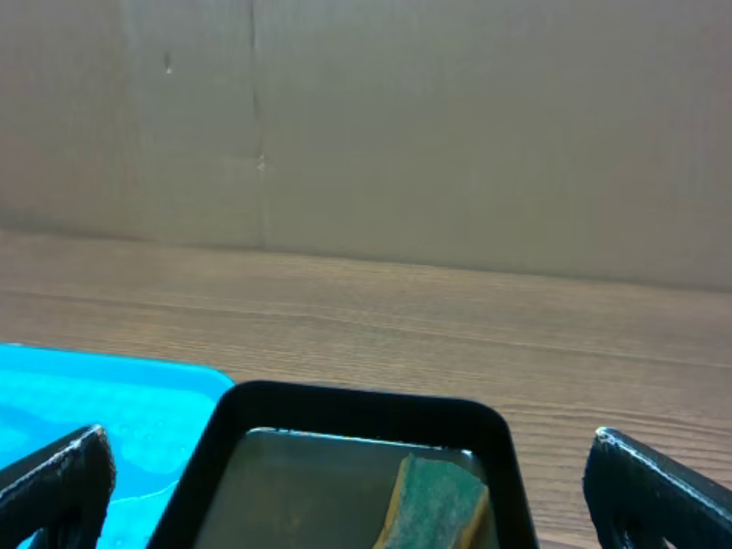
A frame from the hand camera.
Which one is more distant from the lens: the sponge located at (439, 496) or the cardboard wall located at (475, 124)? the cardboard wall
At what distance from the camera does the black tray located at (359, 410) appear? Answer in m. about 0.340 m
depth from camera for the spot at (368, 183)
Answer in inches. about 23.5 in
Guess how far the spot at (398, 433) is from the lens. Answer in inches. about 13.5 in
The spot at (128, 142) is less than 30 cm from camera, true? no
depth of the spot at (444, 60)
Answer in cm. about 52.7 cm
